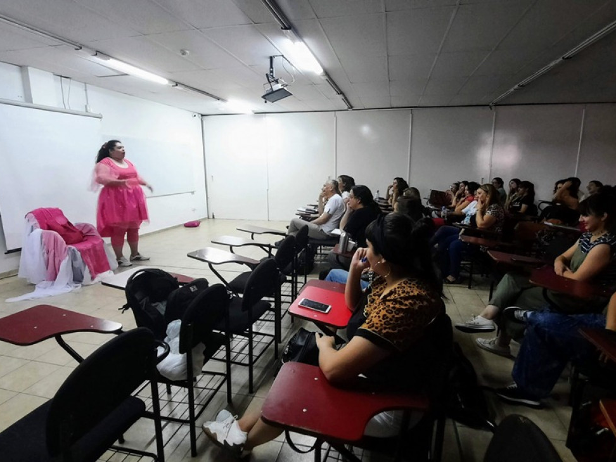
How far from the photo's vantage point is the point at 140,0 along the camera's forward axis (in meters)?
2.72

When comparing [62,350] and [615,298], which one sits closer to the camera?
[615,298]

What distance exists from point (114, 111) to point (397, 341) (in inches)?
266

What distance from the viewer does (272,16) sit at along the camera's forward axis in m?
2.91

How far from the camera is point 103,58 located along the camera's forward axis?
4080 mm

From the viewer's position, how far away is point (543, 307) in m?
2.22

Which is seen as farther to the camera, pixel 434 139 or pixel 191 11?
pixel 434 139

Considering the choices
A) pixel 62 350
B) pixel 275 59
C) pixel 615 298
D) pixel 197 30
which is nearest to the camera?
pixel 615 298

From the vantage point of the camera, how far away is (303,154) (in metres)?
8.12

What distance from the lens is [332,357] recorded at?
120 cm

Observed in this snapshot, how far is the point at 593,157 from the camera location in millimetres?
6463

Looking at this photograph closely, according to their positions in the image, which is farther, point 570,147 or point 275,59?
point 570,147

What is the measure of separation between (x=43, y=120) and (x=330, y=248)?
4.62 metres

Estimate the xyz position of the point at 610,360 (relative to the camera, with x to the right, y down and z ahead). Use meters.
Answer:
(1.61, 0.69, 1.60)

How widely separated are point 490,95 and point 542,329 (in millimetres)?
5476

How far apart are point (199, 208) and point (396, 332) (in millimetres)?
8286

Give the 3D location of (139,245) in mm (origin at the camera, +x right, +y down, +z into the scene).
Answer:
(-3148, 277, 6149)

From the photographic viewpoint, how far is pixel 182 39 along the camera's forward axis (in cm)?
352

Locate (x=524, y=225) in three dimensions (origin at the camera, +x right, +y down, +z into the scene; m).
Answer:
(2.62, -0.06, 3.70)

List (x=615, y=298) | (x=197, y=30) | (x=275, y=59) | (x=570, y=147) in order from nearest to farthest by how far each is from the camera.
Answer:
1. (x=615, y=298)
2. (x=197, y=30)
3. (x=275, y=59)
4. (x=570, y=147)

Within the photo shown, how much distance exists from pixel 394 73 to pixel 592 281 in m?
3.71

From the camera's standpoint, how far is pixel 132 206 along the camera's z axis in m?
4.92

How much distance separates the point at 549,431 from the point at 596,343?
0.78m
